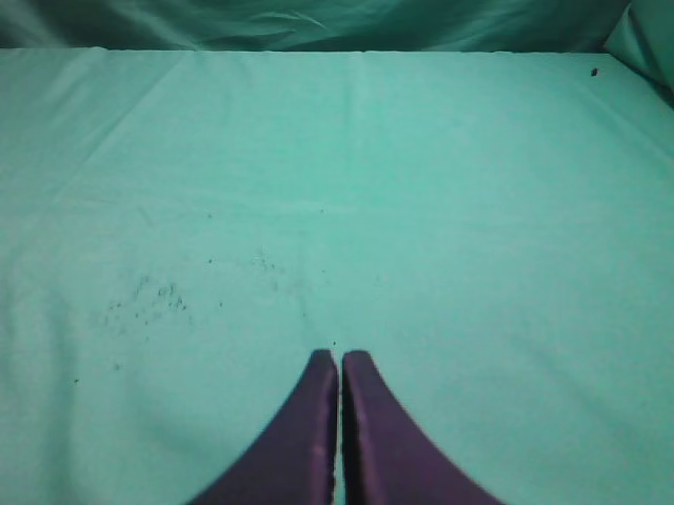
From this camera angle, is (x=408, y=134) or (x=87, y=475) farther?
(x=408, y=134)

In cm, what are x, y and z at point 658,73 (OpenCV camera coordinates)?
(29.9, -15.1, 48.8)

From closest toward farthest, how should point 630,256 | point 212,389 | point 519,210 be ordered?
point 212,389
point 630,256
point 519,210

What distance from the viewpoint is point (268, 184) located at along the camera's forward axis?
0.413 m

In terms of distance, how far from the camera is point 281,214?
381 millimetres

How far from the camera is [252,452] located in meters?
0.075

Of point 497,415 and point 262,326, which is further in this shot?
point 262,326

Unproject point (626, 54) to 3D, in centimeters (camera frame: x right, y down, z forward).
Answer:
(29.6, -18.6, 53.8)

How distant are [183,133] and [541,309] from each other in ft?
1.158

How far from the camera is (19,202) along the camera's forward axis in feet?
1.345

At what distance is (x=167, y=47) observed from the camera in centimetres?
67.9

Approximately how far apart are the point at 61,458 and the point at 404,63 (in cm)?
49.8

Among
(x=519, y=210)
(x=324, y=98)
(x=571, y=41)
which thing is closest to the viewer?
(x=519, y=210)

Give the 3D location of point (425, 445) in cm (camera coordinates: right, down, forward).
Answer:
(1.3, 3.2, 7.8)

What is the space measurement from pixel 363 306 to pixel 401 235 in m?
0.070

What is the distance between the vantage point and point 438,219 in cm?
36.5

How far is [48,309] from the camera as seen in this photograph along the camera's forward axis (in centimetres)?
31.7

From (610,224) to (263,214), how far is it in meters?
0.239

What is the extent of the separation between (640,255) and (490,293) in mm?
101

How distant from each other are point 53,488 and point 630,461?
253mm

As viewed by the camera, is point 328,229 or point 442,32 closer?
point 328,229

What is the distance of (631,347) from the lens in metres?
0.270

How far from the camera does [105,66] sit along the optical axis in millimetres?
633
